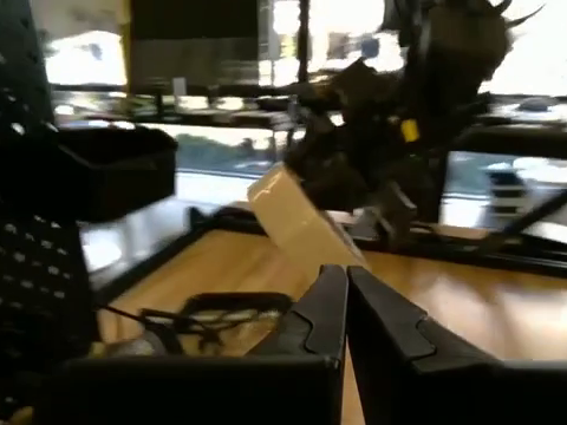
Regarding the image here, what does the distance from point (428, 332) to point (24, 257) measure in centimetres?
36.2

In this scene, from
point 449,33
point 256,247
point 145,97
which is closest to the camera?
point 449,33

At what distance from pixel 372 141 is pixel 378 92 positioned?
40 mm

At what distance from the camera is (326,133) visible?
0.335 metres

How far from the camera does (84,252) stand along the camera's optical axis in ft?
1.288

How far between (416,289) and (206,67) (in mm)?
2723

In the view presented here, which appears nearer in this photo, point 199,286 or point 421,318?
point 421,318

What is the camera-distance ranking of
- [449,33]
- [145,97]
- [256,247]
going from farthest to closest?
[145,97]
[256,247]
[449,33]

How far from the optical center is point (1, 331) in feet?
1.045

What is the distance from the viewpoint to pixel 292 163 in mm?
343

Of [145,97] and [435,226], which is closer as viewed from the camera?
[435,226]

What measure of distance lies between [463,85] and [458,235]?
1.775 feet

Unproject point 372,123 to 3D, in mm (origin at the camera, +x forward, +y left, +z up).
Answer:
(313, -74, 74)

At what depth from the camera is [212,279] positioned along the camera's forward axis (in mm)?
627

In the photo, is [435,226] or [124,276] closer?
[124,276]

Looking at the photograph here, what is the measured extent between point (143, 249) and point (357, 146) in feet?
1.625

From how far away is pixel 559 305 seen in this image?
56.5 cm

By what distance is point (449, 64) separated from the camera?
0.932 feet

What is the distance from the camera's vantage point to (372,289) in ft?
0.279

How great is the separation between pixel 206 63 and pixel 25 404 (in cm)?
291.3

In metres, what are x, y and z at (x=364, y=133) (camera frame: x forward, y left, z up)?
(0.318, -0.068, 0.066)

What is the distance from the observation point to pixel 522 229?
70.8 centimetres

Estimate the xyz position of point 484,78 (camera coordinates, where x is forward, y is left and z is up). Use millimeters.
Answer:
(297, -160, 107)
